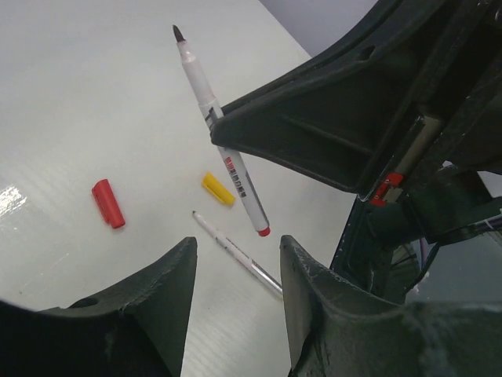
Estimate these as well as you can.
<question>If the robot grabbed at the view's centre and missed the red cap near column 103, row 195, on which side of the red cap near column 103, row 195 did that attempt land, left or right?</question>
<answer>right</answer>
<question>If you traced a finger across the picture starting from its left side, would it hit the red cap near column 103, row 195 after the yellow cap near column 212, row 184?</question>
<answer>no</answer>
